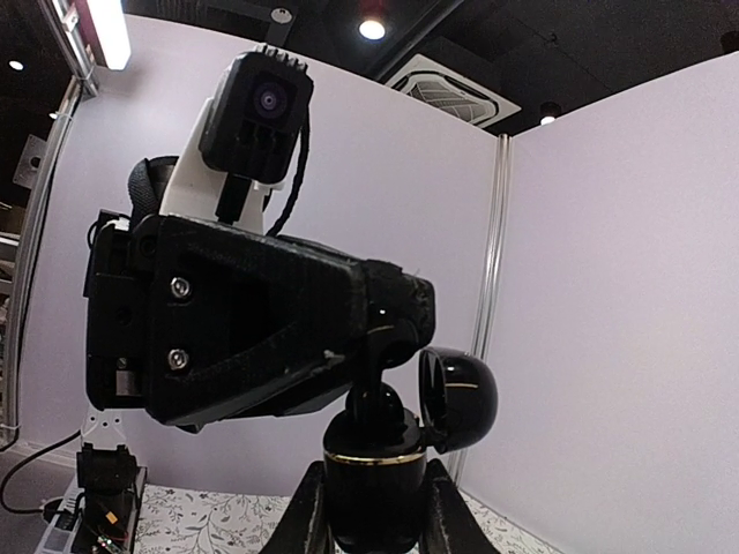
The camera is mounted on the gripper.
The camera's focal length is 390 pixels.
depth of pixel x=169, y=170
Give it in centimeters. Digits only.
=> 19.8
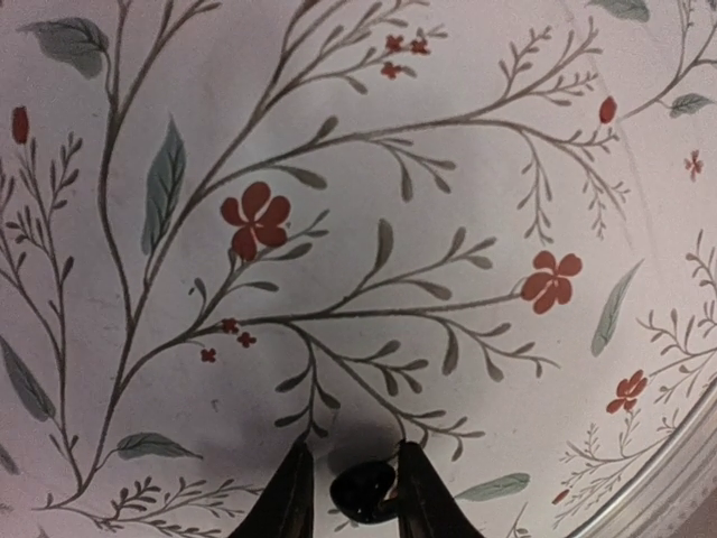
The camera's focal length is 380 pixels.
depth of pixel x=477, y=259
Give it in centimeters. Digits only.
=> 8.5
